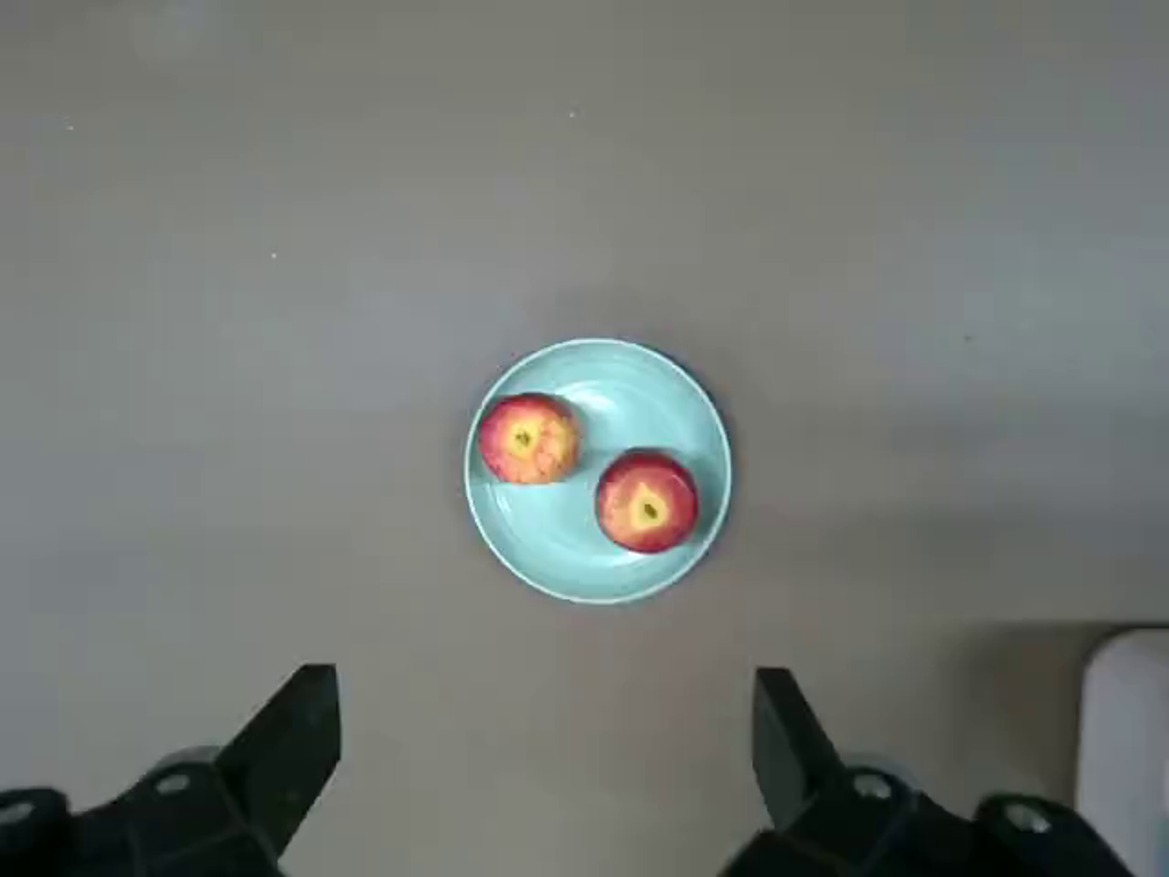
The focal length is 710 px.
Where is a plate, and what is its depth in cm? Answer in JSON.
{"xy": [631, 397], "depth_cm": 54.1}
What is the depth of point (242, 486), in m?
0.59
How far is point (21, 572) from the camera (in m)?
0.62
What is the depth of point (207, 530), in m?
0.60
